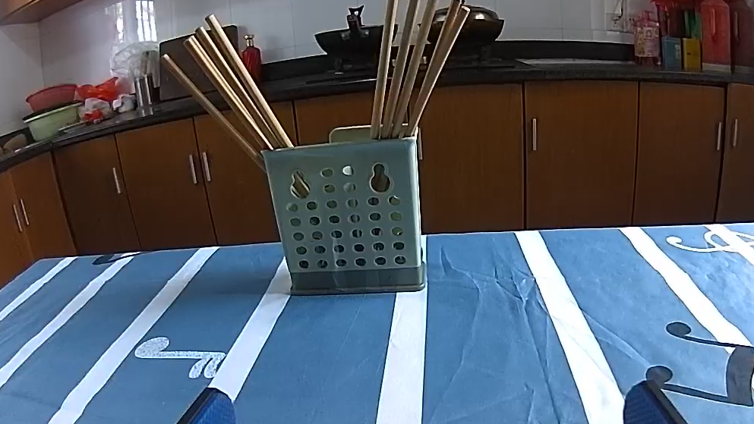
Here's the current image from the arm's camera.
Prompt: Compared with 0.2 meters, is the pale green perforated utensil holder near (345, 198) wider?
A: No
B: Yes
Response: A

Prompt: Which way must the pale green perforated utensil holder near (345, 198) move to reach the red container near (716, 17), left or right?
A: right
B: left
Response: A

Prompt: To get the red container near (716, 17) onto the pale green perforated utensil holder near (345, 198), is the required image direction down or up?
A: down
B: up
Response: A

